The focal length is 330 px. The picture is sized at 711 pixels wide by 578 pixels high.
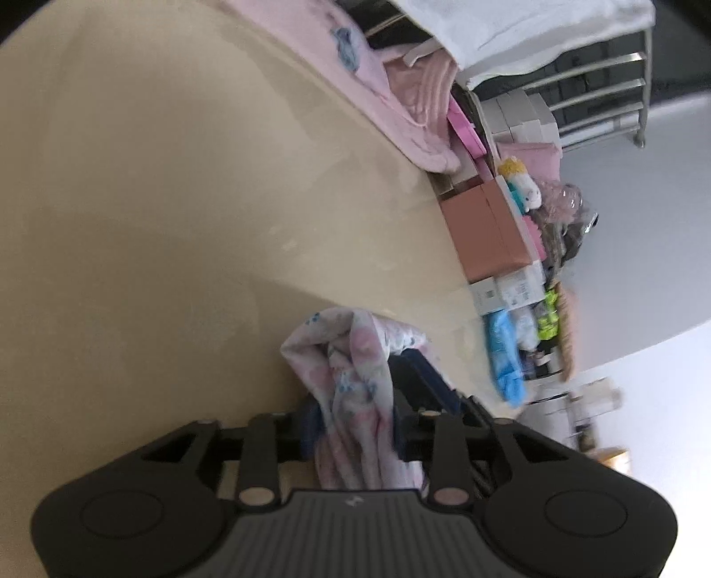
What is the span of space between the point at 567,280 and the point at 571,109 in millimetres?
618

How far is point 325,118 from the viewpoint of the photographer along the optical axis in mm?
308

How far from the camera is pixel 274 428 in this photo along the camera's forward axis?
0.309 feet

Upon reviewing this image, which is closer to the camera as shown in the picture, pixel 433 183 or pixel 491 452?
pixel 491 452

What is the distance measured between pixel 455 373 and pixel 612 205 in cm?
111.4

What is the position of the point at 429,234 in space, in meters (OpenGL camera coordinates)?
(0.110, 0.133, -0.478)

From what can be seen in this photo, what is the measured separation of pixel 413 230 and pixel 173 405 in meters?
0.366

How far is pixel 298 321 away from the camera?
180 millimetres

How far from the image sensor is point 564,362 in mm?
784

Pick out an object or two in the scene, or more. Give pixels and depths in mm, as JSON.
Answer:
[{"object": "floral garment", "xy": [351, 356], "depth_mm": 138}]

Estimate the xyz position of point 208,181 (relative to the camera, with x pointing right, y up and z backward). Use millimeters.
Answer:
(-78, 75, -152)

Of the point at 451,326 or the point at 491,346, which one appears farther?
the point at 491,346

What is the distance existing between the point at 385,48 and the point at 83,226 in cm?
75.4

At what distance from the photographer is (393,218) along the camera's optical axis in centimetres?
36.6

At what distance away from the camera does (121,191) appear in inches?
4.20

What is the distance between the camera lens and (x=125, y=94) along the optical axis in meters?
0.111

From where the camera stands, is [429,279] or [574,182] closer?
[429,279]

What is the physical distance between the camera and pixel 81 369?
80 mm
